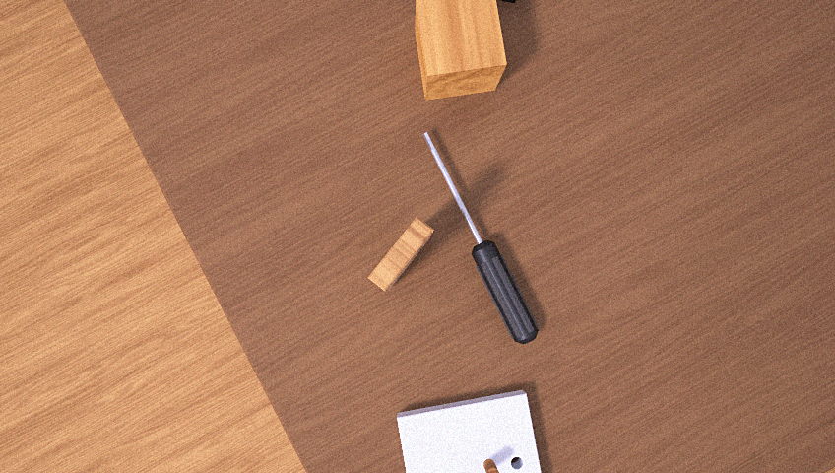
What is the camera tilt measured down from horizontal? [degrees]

86°

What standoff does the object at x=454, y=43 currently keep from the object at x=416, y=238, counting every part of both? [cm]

7.3 cm

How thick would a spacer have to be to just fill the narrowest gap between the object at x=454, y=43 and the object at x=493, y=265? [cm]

2.0 cm

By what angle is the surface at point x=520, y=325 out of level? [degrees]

8°

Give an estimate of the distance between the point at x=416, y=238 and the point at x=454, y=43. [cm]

10.5 cm

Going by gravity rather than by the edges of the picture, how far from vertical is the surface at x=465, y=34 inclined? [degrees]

90°

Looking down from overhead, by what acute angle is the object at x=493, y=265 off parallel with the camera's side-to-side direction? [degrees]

64°

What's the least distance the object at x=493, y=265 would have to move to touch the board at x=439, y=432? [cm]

2.5 cm

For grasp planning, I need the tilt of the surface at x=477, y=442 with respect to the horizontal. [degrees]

0°

